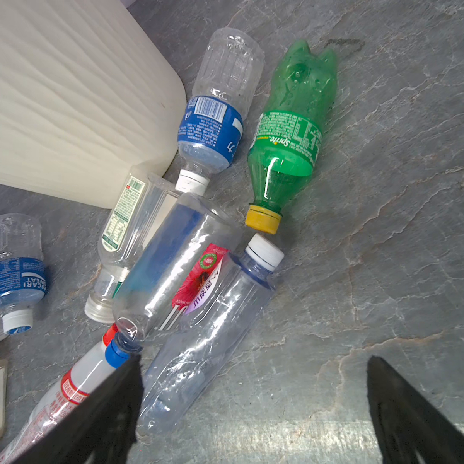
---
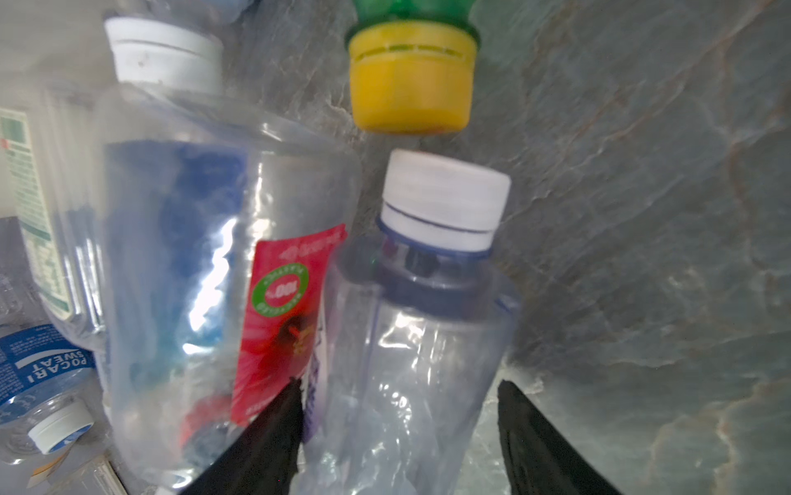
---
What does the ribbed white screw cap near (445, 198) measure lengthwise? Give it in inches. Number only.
1.2
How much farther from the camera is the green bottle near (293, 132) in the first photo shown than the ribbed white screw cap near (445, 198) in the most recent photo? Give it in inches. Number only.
5.9
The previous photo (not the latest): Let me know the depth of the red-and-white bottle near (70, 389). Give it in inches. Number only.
10.8
